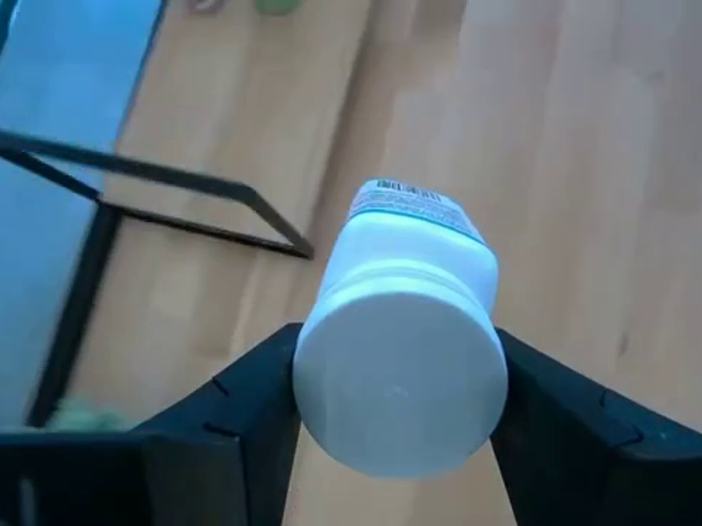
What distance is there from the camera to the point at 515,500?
8.4 cm

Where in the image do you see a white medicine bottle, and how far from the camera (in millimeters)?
(397, 344), 86 millimeters

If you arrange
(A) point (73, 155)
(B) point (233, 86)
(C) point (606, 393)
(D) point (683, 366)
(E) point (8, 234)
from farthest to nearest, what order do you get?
(E) point (8, 234)
(B) point (233, 86)
(D) point (683, 366)
(A) point (73, 155)
(C) point (606, 393)

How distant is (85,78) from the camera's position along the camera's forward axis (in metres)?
1.435

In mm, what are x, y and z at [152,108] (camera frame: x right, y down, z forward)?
(-186, -145, 445)

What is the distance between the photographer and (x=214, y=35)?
1.482 feet

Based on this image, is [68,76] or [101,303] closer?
[101,303]

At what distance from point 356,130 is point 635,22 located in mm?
284

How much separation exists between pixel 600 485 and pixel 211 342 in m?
0.416

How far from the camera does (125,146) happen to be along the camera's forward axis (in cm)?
44.2

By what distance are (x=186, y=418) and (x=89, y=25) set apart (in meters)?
1.786

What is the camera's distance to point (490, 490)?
0.385 m

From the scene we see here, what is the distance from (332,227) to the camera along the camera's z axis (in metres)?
0.447

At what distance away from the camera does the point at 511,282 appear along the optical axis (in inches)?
16.35

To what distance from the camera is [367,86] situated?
1.542ft

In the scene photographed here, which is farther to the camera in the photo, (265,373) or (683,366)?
(683,366)

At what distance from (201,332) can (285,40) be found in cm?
28.5

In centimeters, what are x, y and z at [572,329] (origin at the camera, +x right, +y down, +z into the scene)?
(18.9, 5.7, 40.1)
